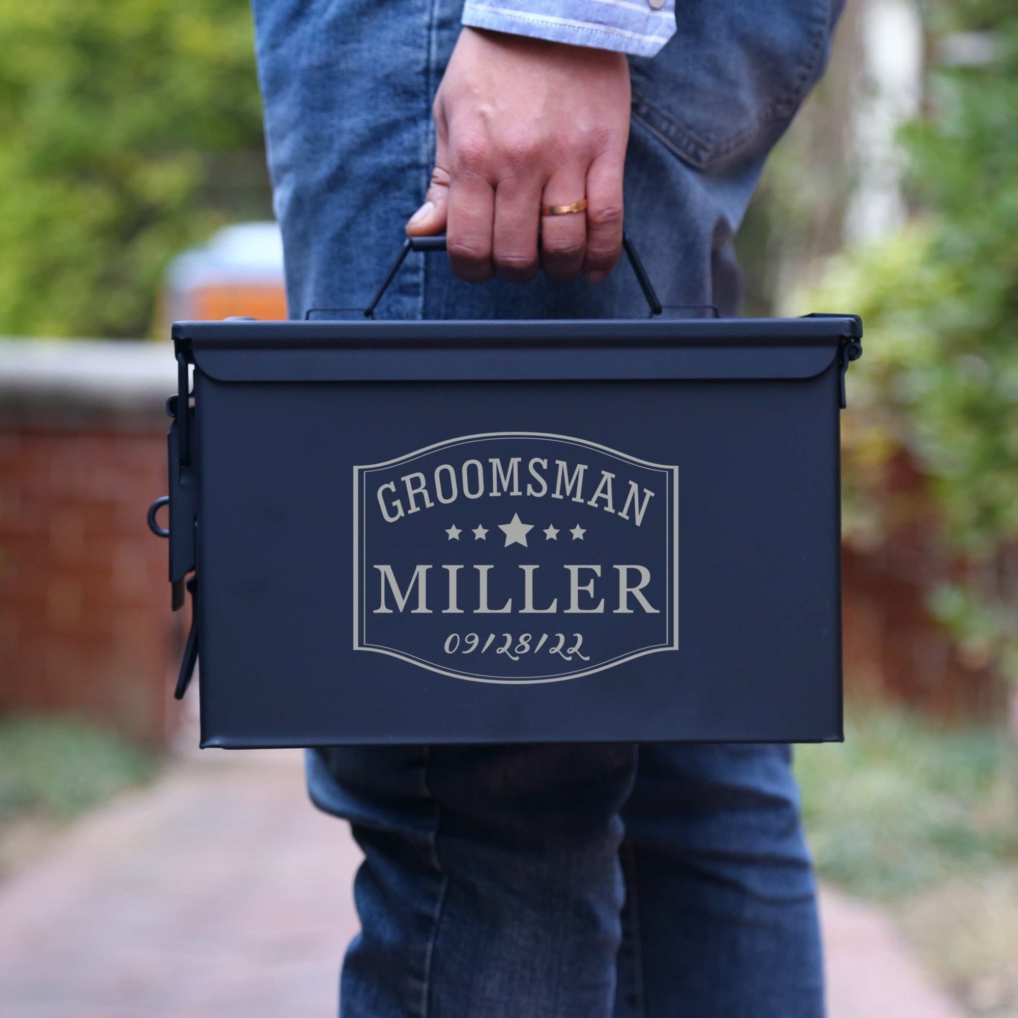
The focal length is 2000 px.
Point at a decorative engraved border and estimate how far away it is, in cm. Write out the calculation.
Location: (512, 434)
Edge pixels: (353, 554), (677, 554)
Apparent size = 677 - 353 = 324 px
Physical size: about 14.0 cm
Depth = focal length * physical size / apparent size = 2000 * 14.0 / 324 = 86.4 cm
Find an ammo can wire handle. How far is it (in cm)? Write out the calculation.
Location: (442, 245)
Edge pixels: (393, 263), (649, 278)
Apparent size = sqrt((649 - 393)^2 + (278 - 263)^2) = 256 px
Physical size: about 11.3 cm
Depth = focal length * physical size / apparent size = 2000 * 11.3 / 256 = 88.3 cm
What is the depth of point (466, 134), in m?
0.84
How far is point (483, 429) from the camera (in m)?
0.86
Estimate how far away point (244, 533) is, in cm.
85.8
